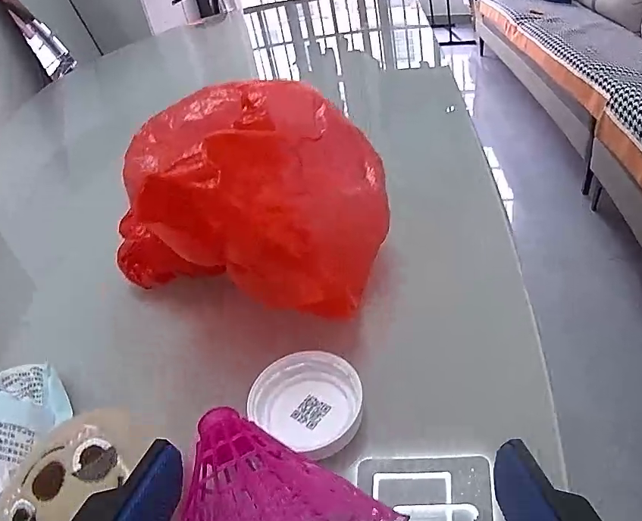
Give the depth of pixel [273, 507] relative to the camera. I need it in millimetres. 98 millimetres
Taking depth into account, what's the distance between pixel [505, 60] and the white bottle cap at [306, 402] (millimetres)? 2334 millimetres
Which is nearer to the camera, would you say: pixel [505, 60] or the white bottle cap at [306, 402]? the white bottle cap at [306, 402]
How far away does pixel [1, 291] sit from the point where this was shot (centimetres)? 28 centimetres
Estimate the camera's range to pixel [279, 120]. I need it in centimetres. 16 centimetres
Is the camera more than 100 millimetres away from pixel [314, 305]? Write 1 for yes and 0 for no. 1
